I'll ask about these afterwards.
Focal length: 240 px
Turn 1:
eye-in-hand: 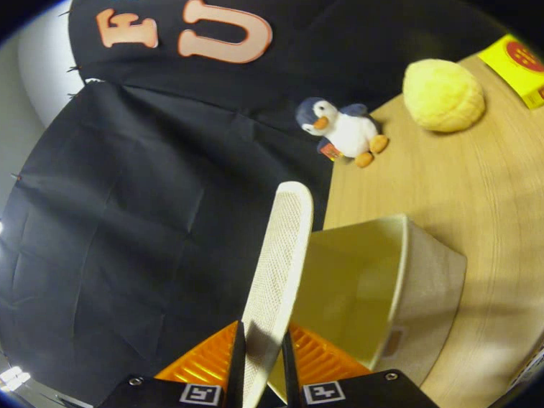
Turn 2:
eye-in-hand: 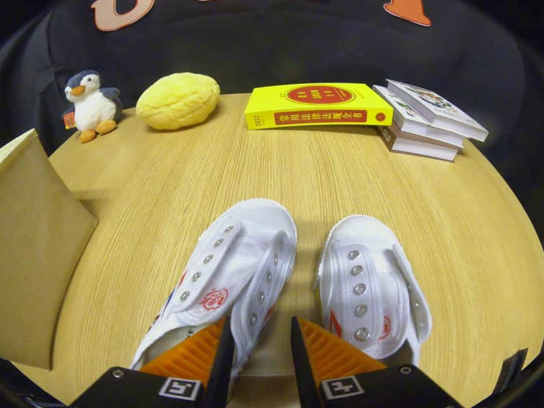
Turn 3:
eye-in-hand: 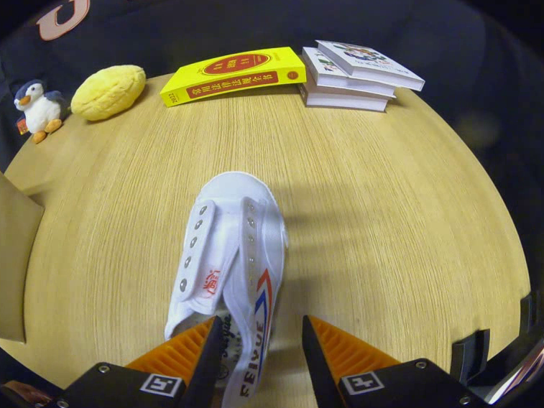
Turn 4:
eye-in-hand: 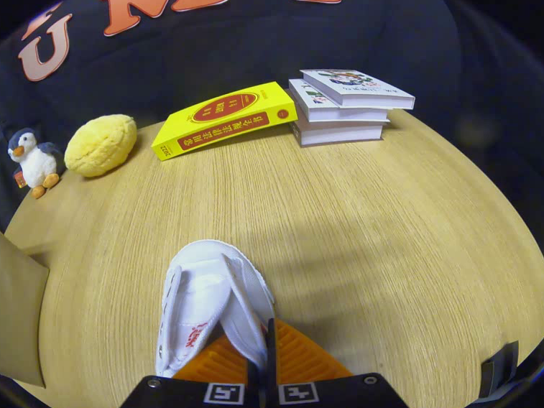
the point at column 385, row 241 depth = 232 millimetres.
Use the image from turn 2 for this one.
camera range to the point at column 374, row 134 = 392 millimetres.
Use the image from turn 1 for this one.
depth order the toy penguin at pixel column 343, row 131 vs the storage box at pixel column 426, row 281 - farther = The toy penguin.
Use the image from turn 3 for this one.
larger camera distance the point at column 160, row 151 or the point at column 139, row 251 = The point at column 160, row 151.
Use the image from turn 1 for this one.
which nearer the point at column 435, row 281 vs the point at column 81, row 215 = The point at column 435, row 281.
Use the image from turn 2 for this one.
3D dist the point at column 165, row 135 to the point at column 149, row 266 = 299 millimetres.
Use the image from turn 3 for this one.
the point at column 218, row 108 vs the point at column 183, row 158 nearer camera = The point at column 183, row 158.
